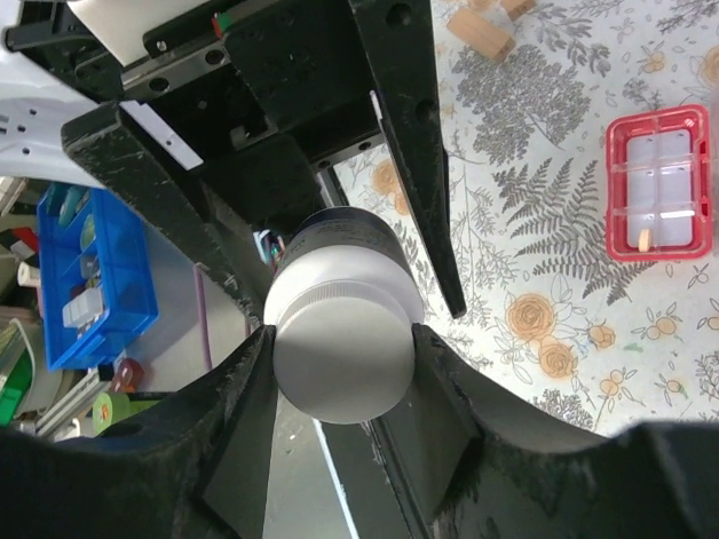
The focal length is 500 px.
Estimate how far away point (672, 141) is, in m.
0.370
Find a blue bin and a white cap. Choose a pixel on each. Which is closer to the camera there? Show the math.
Blue bin: at (119, 246), depth: about 76.8 cm
White cap: at (345, 341), depth: about 12.9 cm
Comparison: 12.9 < 76.8
Closer: white cap
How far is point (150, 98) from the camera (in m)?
0.159
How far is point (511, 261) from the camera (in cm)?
43.9
